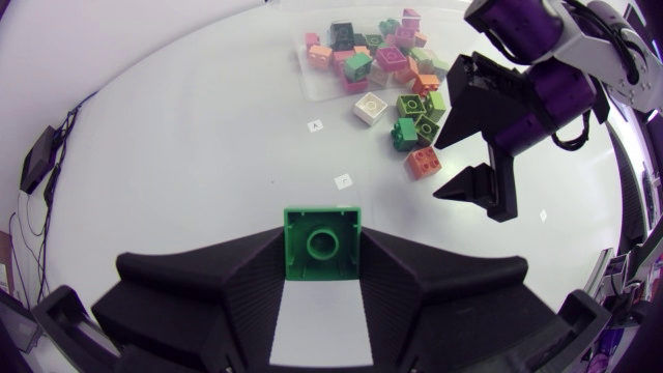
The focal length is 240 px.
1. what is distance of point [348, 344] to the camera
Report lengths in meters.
Approx. 0.206 meters.
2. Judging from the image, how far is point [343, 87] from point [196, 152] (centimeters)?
Approx. 22.3 centimeters.
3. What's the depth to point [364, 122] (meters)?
Approx. 0.309 meters.
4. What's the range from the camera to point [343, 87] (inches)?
Approx. 11.9 inches.
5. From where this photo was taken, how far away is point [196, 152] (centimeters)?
Approx. 29.7 centimeters.
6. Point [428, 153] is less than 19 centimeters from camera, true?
No.
